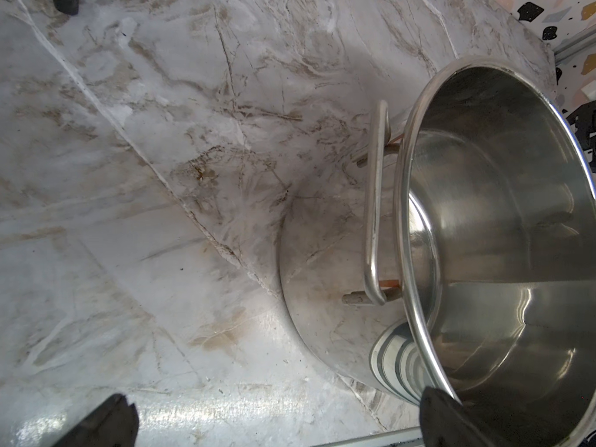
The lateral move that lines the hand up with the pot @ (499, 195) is 0.231 meters right.
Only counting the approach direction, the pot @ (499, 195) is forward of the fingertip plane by 0.229 meters.
